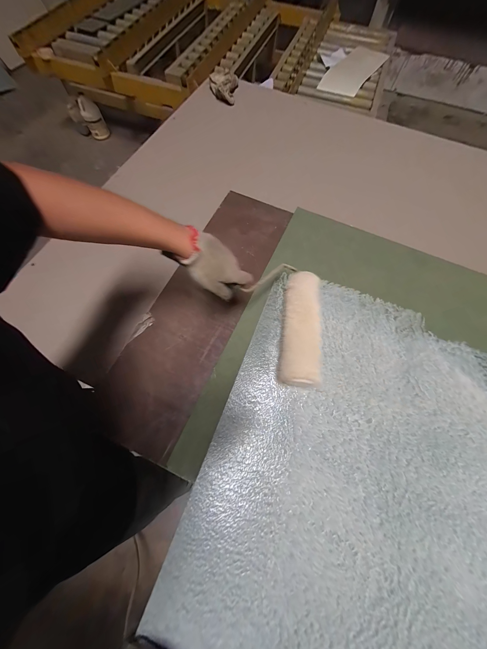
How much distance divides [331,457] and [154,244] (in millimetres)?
474

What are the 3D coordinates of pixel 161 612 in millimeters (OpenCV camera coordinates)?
(-123, 433, 342)

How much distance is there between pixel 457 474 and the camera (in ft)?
1.311

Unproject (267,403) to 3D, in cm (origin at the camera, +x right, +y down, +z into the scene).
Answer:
(4.7, 15.7, 44.1)

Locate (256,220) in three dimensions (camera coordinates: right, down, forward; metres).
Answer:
(0.037, -0.289, 0.617)

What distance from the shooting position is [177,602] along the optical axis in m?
0.345

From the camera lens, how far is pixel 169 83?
1.454m

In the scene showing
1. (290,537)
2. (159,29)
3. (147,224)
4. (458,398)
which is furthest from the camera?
(159,29)

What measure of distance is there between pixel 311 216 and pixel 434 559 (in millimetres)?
719

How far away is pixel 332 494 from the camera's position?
0.387 m

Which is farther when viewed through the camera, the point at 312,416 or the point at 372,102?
the point at 372,102

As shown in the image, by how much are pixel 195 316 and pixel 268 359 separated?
0.196m

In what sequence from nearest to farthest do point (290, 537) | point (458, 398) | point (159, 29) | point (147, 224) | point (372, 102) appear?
point (147, 224)
point (290, 537)
point (458, 398)
point (372, 102)
point (159, 29)

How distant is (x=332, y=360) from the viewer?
0.469 m

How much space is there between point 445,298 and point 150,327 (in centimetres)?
69.4

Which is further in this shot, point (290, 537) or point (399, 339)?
point (399, 339)

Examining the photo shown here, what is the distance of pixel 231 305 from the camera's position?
1.716 ft

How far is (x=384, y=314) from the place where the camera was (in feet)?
1.674

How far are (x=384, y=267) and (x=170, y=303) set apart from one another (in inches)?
21.64

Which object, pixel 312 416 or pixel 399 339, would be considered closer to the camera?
pixel 312 416

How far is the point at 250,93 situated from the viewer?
84.2 centimetres

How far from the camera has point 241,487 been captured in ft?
1.288

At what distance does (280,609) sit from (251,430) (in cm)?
24.7
